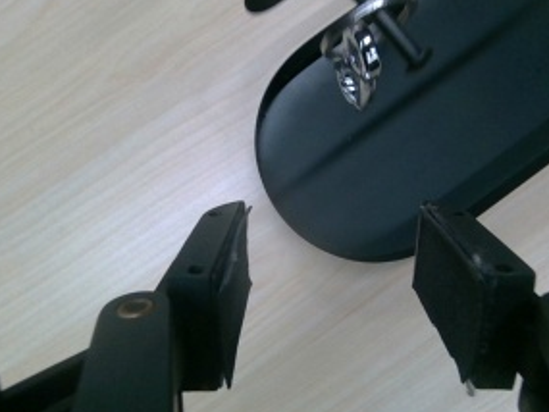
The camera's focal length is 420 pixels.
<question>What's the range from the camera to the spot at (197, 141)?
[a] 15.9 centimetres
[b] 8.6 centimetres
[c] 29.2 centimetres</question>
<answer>[c] 29.2 centimetres</answer>
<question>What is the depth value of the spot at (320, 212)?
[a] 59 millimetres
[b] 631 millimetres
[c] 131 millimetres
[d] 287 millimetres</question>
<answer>[d] 287 millimetres</answer>
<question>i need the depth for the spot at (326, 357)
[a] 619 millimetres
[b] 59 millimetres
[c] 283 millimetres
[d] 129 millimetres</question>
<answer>[c] 283 millimetres</answer>
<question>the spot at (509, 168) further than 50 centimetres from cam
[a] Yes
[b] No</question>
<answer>[b] No</answer>
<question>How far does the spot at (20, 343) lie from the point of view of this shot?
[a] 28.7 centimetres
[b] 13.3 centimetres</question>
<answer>[a] 28.7 centimetres</answer>
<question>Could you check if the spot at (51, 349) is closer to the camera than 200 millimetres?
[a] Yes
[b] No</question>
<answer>[b] No</answer>
